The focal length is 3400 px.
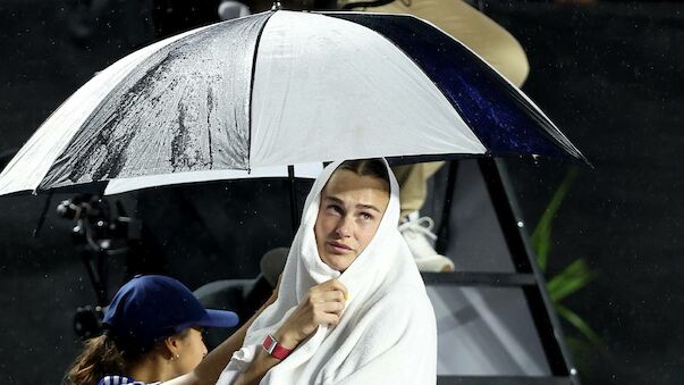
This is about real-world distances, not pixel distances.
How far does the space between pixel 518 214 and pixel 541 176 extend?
678cm

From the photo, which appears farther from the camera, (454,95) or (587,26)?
(587,26)

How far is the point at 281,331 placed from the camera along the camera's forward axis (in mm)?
7543

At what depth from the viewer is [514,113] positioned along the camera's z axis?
8242mm

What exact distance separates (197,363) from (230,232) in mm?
6225

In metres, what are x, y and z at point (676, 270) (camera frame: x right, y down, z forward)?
(1.98, 0.46, 20.11)

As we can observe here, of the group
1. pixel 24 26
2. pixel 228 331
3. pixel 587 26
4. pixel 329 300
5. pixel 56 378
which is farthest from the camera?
pixel 587 26

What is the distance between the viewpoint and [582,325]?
19344mm

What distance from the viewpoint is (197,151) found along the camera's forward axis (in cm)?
764

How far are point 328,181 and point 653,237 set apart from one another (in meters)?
12.9

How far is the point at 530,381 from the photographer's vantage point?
1253 centimetres

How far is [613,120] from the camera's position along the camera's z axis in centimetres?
2245

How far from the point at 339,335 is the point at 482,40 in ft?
21.6

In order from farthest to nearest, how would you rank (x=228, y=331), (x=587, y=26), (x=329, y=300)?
(x=587, y=26) > (x=228, y=331) > (x=329, y=300)

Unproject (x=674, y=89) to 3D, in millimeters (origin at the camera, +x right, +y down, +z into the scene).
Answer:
(2262, -703, 23125)

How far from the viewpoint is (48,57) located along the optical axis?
19.1 metres

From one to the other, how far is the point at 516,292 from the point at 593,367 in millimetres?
5000

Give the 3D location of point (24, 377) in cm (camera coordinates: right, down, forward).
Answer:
(-145, 85, 1553)

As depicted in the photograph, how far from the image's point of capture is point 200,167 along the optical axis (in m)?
7.54

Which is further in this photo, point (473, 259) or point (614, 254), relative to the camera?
point (614, 254)

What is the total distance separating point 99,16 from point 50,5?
43cm

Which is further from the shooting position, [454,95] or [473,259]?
[473,259]

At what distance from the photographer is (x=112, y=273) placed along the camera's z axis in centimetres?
1533
